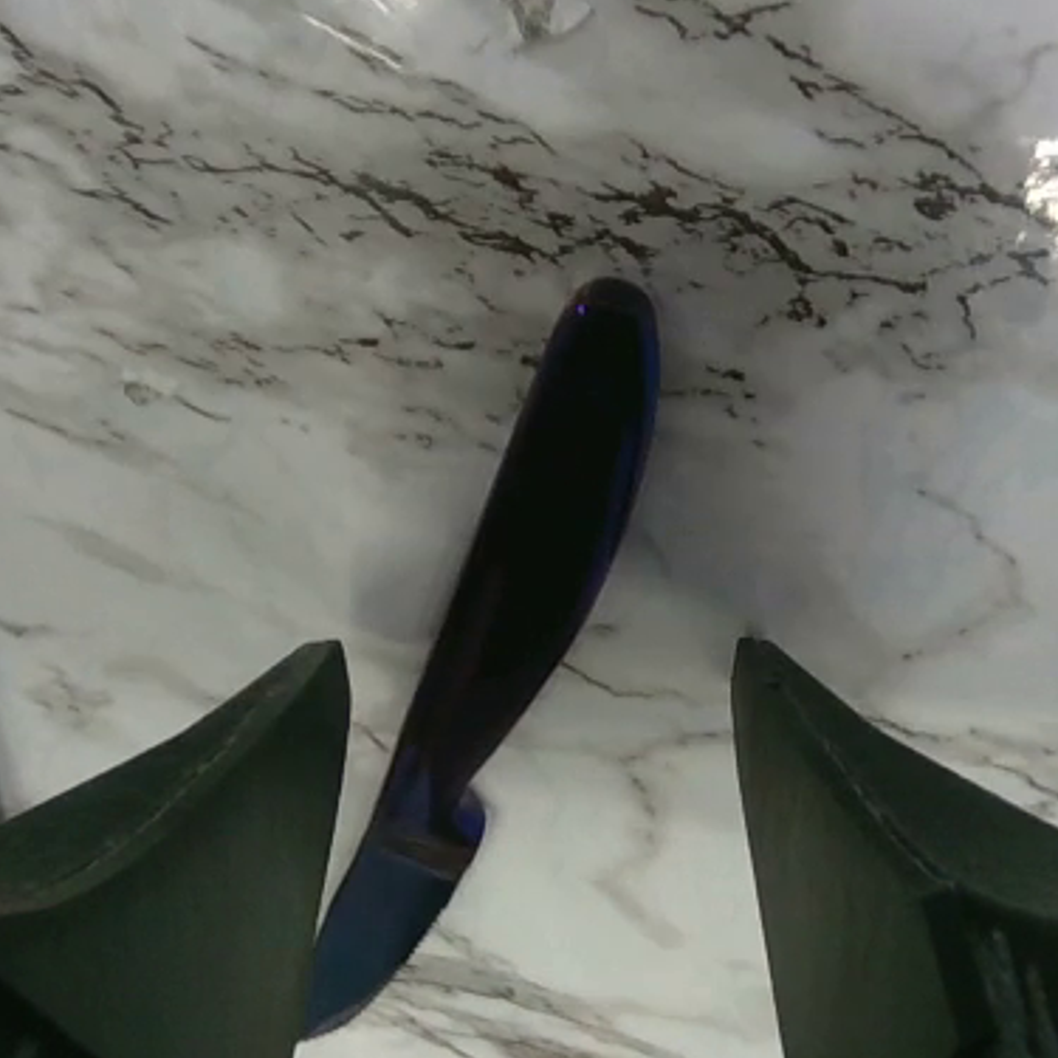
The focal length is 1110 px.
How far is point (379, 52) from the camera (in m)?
0.104
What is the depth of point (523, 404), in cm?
12.9
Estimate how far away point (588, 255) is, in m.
0.115
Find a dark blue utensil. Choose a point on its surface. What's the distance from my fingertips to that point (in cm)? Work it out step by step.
Where the fingertips would meet: at (537, 671), depth ≈ 14.9 cm
Dark blue utensil: at (565, 483), depth ≈ 12.8 cm
Forward = object depth - fingertip depth = 12.8 - 14.9 = -2.1 cm
Right of the fingertips ≈ 0.4 cm
Down from the fingertips ≈ -2.4 cm
Total distance = √(forward² + right² + down²) = √((-2.1)² + 0.4² + (-2.4)²) = 3.2 cm
